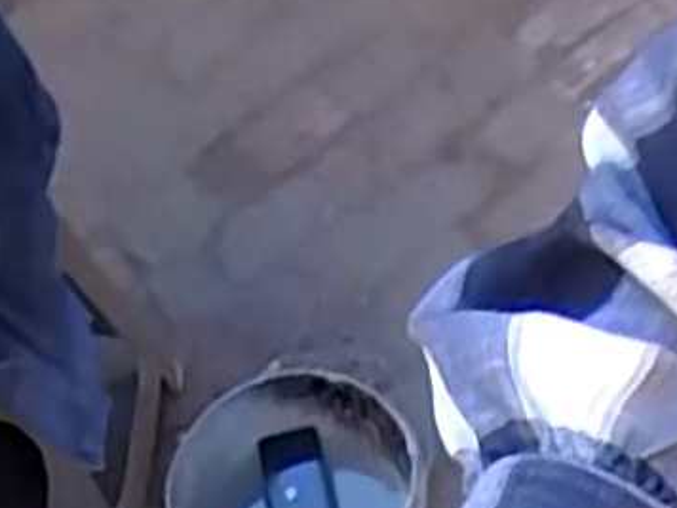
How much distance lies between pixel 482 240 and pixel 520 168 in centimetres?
11.7

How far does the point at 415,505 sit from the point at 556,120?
27.59 inches

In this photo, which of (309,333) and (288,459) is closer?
(288,459)

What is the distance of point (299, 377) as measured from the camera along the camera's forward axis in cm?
139.9

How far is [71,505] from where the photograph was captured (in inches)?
55.71

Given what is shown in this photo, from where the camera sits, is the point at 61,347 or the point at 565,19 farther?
the point at 565,19

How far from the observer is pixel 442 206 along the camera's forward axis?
175.6 centimetres

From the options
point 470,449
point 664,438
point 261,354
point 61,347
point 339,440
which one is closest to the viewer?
point 664,438

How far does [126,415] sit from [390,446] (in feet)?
1.27

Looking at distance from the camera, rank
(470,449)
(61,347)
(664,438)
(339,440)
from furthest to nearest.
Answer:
(339,440), (61,347), (470,449), (664,438)

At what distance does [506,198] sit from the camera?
1.77m

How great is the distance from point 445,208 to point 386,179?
0.295 feet

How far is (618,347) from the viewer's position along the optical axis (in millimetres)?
386

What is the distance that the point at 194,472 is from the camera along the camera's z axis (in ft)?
4.61

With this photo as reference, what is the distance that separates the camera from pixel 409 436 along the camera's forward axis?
1343 millimetres

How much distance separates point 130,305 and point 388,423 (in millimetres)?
431

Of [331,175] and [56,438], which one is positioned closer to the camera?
[56,438]

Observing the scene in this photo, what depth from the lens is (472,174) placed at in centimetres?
175.1

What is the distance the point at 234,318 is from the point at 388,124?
0.37 metres

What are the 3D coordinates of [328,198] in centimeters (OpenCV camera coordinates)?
(-1.3, -7.5, 174.6)

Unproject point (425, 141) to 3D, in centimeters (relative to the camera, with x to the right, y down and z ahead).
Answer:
(12.3, -15.9, 181.9)

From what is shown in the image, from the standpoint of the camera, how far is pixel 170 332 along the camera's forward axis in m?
1.66

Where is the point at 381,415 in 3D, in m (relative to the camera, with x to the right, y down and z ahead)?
(0.047, 0.179, 1.406)
